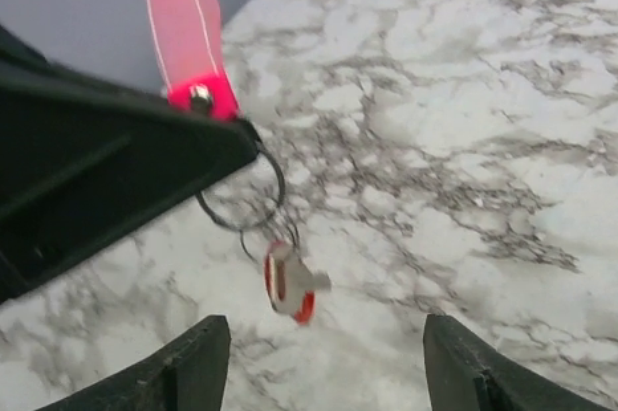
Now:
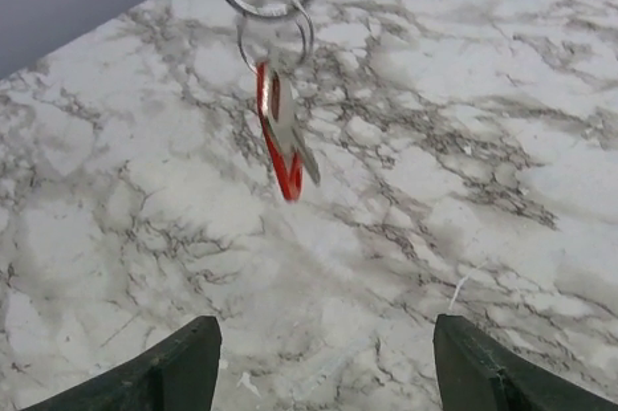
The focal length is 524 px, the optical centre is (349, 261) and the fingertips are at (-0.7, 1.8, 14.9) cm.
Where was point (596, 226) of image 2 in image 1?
[616, 261]
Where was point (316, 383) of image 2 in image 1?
out of view
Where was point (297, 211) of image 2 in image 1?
[334, 297]
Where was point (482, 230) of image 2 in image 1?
[507, 285]
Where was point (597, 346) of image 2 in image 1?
out of view
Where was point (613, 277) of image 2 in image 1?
out of view
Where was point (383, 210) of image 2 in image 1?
[412, 281]
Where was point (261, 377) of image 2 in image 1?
out of view
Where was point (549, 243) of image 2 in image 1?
[574, 287]
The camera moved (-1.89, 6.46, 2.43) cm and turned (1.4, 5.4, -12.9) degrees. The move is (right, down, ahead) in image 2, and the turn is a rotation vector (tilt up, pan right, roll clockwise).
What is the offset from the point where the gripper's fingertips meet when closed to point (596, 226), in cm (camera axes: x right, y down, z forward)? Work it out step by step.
Match in image 1: (616, 261)
Lens distortion: small
Without the rotation = (616, 261) rotated by (-1.4, -5.4, 12.9) degrees = (549, 325)
Parallax in y = 325 - 226 = 99 px
Pixels from centre = 325 - 261 = 64 px
Depth = (focal length × move down - pixels from centre × move ahead) / parallax = (524 × 6.46 - 64 × 2.43) / 99 = (3385.04 - 155.52) / 99 = 3229.52 / 99 = 32.6 cm
Right of the camera = (x - centre x) × depth / focal length = (596 - 349) × 32.6 / 524 = 15.4 cm
Down from the camera = (y - centre y) × depth / focal length = (226 - 261) × 32.6 / 524 = -2.2 cm
From the fingertips = (right, down, depth) - fingertips = (15.4, -2.2, 32.6) - (-0.7, 1.8, 14.9) = (16.1, -4.0, 17.7) cm
Between the fingers? no
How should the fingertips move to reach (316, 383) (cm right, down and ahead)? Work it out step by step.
Match in image 1: out of view, so can't triangulate
Estimated depth ≈ 29.0 cm
Right of the camera = (x - centre x) × depth / focal length = (316 - 349) × 29.0 / 524 = -1.8 cm
Down from the camera = (y - centre y) × depth / focal length = (383 - 261) × 29.0 / 524 = 6.8 cm
From the fingertips = (right, down, depth) - fingertips = (-1.8, 6.8, 29.0) - (-0.7, 1.8, 14.9) = (-1.1, 5.0, 14.1) cm
Between the fingers? no
